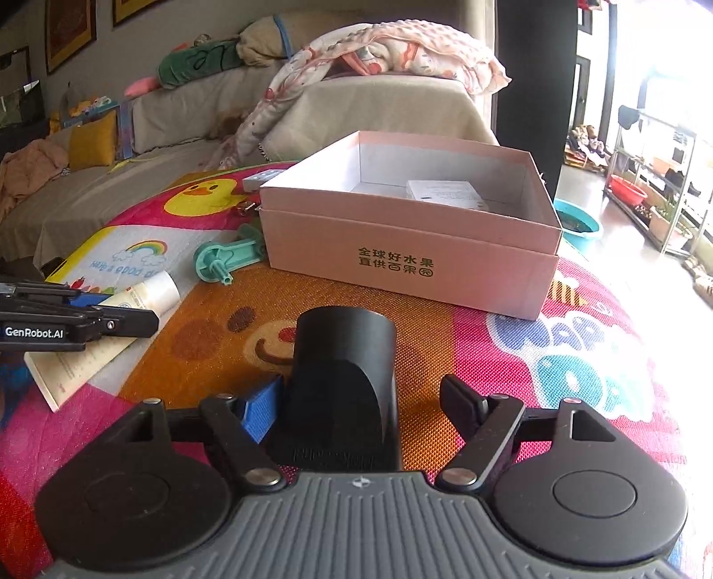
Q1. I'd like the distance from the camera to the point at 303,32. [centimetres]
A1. 83.3 cm

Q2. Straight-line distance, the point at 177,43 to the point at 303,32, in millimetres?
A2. 752 mm

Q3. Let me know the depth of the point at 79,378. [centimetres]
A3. 15.7 cm

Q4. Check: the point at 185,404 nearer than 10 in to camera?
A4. yes

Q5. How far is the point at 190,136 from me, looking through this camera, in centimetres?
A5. 110.5 cm

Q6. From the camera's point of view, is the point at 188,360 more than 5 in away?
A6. yes

